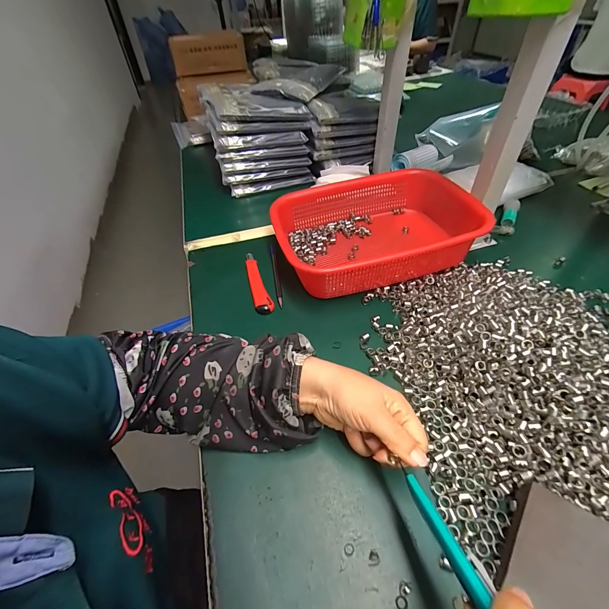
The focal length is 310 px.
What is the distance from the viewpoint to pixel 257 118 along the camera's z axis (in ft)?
2.02

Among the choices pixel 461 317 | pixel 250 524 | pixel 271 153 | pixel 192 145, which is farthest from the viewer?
pixel 192 145

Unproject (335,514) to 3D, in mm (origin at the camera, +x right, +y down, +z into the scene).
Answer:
(26, 176, 259)

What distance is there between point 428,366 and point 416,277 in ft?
0.50

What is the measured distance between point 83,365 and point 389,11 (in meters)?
0.64

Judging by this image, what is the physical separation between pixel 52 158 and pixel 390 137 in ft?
4.10

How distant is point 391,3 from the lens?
482 mm

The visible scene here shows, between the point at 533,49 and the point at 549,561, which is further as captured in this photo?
the point at 533,49

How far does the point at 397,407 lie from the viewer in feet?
0.83

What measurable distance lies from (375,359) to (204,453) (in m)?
0.20

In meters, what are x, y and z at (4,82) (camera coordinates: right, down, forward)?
(-0.855, -0.635, 0.882)

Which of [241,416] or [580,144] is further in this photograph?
[580,144]

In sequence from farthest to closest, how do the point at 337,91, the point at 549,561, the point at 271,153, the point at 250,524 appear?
the point at 337,91
the point at 271,153
the point at 250,524
the point at 549,561

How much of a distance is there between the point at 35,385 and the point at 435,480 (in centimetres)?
31.4

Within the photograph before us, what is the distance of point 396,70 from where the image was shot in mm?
562

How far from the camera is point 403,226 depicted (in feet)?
1.71

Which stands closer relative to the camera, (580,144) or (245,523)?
(245,523)

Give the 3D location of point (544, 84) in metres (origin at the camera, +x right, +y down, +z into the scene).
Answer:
(0.270, -0.247, 0.348)

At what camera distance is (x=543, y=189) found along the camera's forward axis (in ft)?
1.99

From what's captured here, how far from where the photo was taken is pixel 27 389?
197 mm

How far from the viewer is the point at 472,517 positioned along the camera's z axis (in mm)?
248

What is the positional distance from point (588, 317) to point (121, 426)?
0.53m

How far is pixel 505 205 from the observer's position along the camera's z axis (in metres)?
0.57
